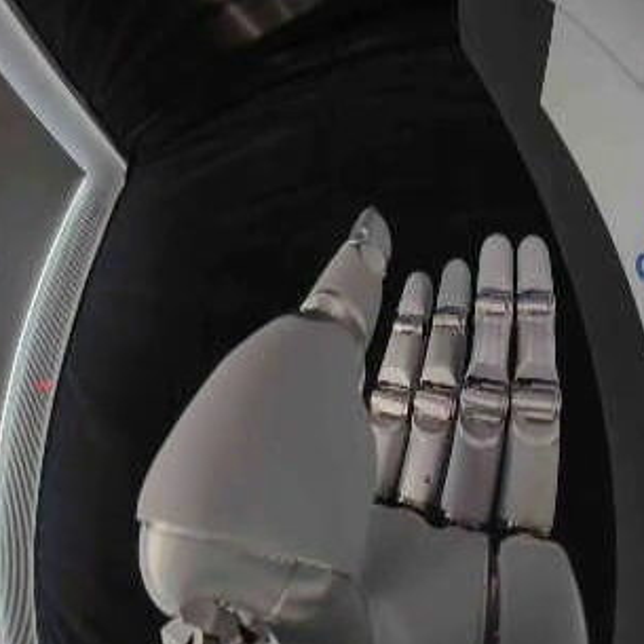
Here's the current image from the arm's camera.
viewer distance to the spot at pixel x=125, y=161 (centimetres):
147.9
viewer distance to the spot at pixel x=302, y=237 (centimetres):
78.4
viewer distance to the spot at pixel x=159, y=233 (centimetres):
110.4
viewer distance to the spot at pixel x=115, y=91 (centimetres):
113.4
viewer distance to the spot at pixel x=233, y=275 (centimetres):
83.9
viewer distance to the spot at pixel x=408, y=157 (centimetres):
74.2
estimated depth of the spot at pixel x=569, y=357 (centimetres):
40.3
